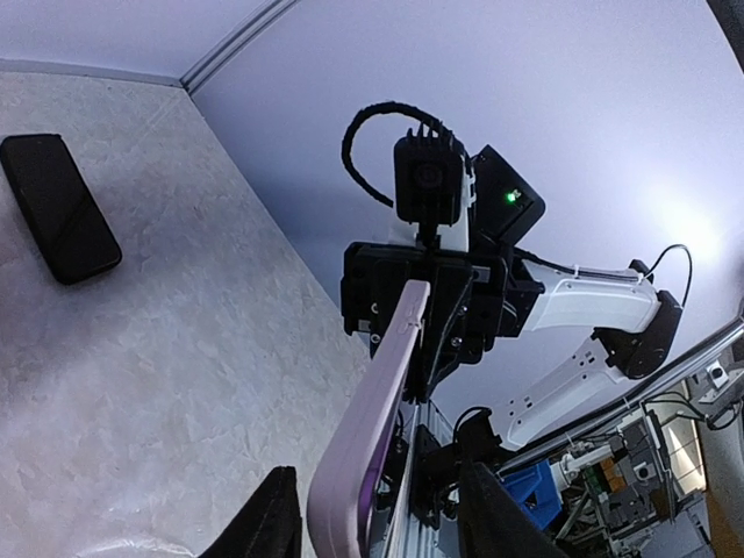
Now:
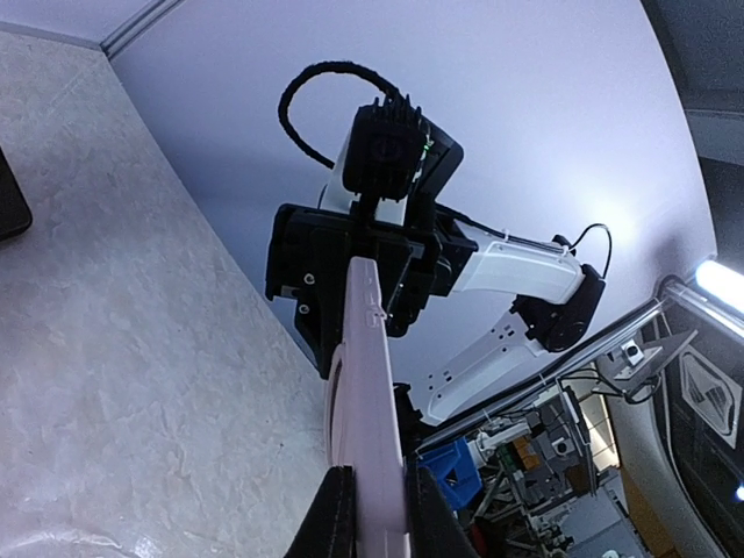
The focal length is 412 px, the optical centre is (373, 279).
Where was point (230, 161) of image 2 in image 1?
[315, 189]
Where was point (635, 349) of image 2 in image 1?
[720, 371]
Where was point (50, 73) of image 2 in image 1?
[132, 114]
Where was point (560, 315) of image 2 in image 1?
[640, 342]
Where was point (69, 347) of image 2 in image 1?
[158, 373]
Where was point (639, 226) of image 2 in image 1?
[723, 241]
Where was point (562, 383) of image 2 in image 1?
[645, 406]
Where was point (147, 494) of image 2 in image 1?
[225, 509]
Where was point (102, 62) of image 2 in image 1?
[183, 98]
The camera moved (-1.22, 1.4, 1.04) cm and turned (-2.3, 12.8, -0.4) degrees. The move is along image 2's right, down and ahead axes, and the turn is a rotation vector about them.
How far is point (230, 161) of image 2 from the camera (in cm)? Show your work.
In image 1: (315, 189)
Lens distortion: too large to triangulate
Depth ≈ 65.5 cm
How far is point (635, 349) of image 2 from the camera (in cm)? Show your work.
In image 1: (720, 371)
Lens distortion: too large to triangulate
Depth ≈ 80.8 cm
